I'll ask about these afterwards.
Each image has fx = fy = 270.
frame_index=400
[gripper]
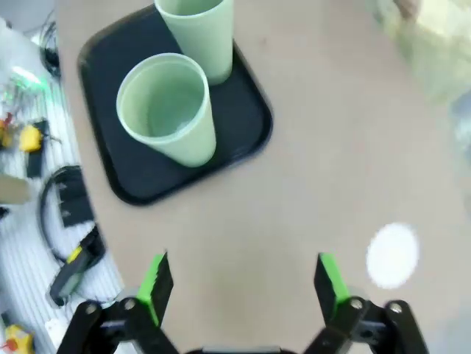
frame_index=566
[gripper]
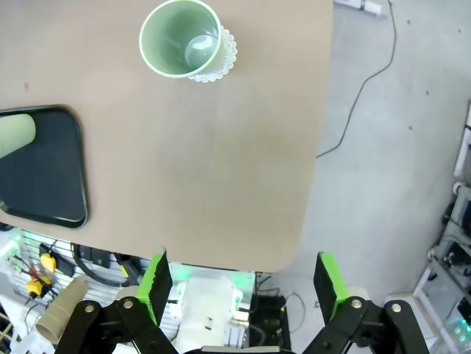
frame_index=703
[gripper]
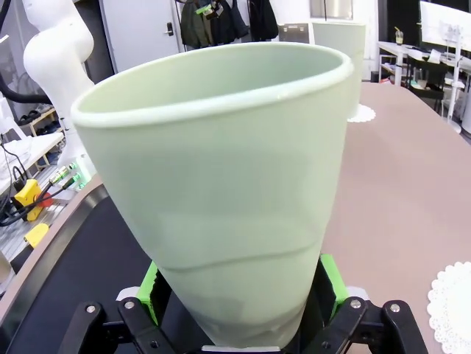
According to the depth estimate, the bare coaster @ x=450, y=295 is 15 centimetres from the camera.
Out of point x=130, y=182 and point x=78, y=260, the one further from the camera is point x=78, y=260.
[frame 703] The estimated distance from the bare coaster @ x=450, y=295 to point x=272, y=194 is 19 centimetres.
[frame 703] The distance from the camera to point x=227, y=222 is 7 centimetres.
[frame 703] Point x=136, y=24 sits 317 centimetres from the camera.
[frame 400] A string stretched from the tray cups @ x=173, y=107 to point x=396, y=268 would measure 40 centimetres.
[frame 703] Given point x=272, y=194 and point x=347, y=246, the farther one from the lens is point x=347, y=246.
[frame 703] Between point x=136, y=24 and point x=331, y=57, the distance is 412 centimetres.
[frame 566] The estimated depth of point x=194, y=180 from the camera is 46 centimetres.
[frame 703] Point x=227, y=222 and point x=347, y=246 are 17 centimetres apart.
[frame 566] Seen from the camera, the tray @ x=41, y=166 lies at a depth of 47 centimetres.
